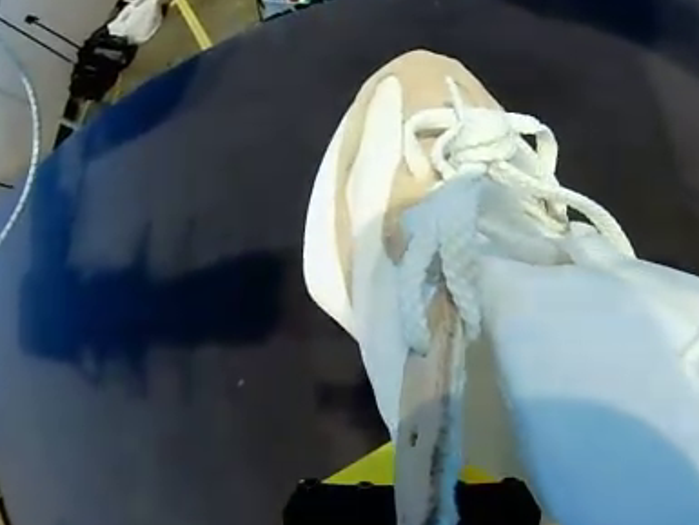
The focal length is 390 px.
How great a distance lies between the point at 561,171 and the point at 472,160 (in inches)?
4.52

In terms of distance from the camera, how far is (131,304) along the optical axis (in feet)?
0.973

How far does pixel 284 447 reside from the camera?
0.771 feet

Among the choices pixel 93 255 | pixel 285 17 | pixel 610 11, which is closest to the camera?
pixel 610 11

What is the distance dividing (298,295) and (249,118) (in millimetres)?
146

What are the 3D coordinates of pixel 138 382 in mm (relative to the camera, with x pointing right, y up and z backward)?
(-186, -96, -285)

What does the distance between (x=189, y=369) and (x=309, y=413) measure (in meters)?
0.104

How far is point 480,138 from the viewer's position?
12.7 cm

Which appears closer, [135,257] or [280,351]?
[280,351]

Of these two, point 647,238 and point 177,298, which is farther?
point 177,298

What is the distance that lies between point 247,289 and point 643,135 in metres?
0.288

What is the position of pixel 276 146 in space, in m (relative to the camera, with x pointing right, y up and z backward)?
(-0.054, 0.084, -0.268)

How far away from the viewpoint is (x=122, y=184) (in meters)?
0.324

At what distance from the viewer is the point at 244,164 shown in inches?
10.83

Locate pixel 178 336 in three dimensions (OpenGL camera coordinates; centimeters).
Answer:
(-13.4, -5.4, -27.4)

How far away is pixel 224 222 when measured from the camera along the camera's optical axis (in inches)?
10.74

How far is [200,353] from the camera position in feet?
0.869

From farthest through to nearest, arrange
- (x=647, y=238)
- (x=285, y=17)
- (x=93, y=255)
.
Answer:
(x=93, y=255) > (x=285, y=17) > (x=647, y=238)

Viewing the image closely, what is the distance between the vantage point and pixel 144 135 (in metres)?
0.324

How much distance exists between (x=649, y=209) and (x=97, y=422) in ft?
1.631

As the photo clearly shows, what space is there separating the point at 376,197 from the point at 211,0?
202.8 cm

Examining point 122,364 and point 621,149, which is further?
point 122,364

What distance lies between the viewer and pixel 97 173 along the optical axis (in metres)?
0.345
